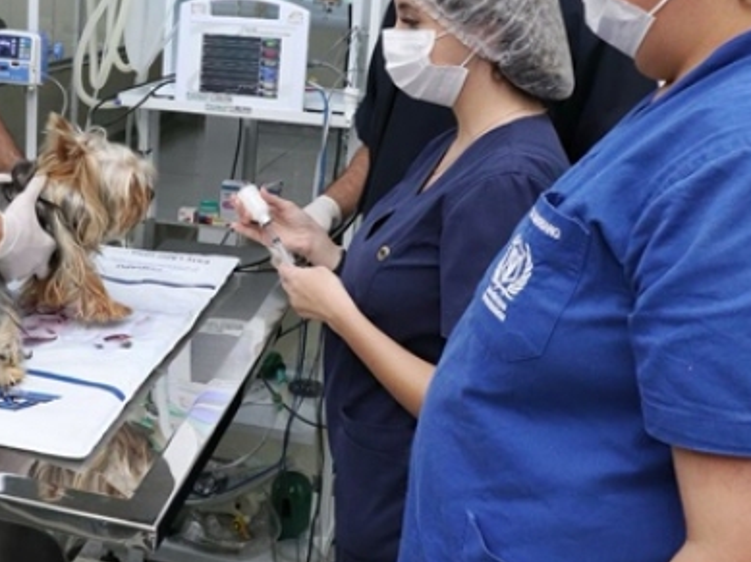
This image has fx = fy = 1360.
### The latex glove at (x=24, y=236): more than 0.9 metres from the lens or not? Answer yes or no.
yes

### What depth does the camera see the white face mask at (x=609, y=4) at?
1.30 metres

### Along the optical axis, what's the offset from the spot at pixel (x=481, y=439) to the spot at pixel (x=431, y=284)?
0.37 metres

